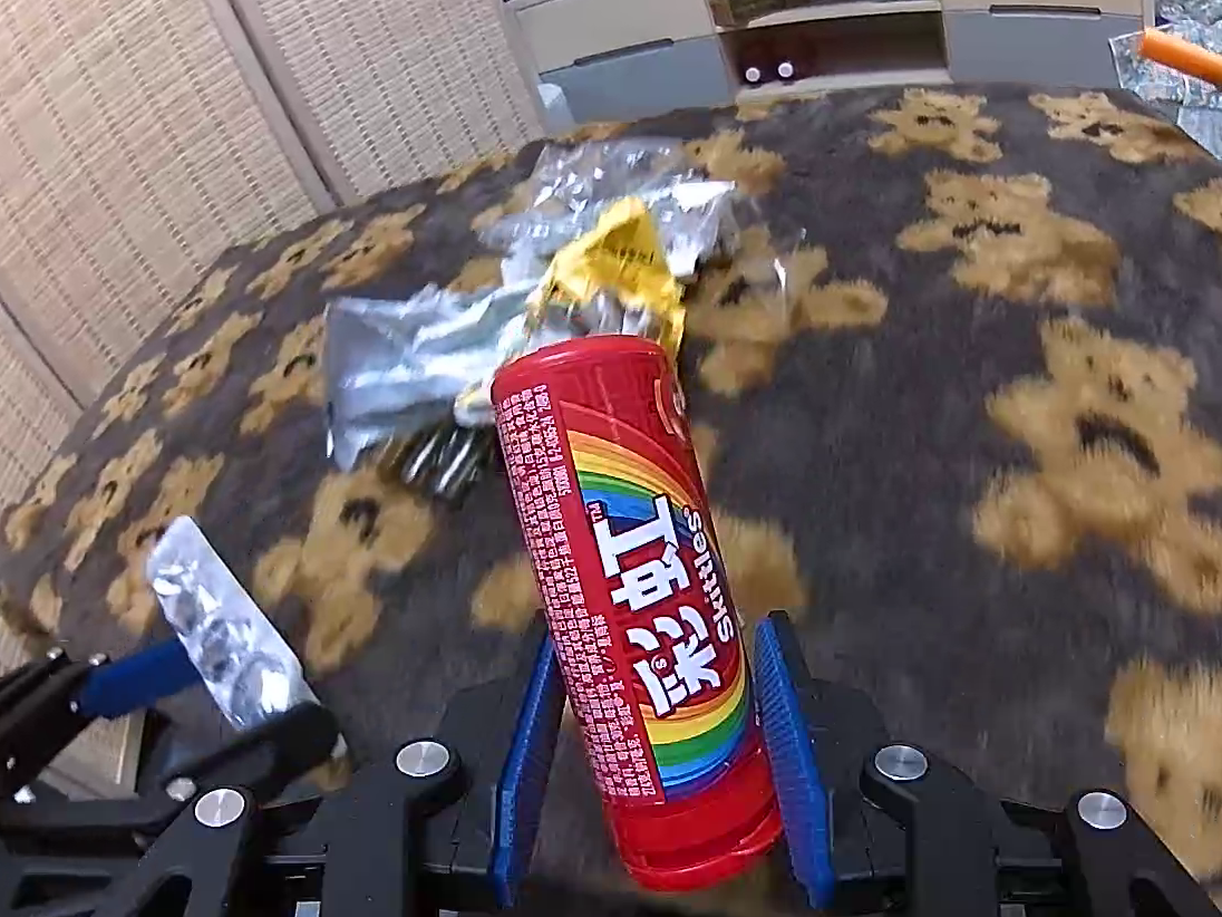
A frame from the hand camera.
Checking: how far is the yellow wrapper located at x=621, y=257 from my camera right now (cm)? 26.8 centimeters
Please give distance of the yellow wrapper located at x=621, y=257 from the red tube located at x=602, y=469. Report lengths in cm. 18.7 centimeters
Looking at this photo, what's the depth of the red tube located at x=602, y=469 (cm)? 10.1 centimeters
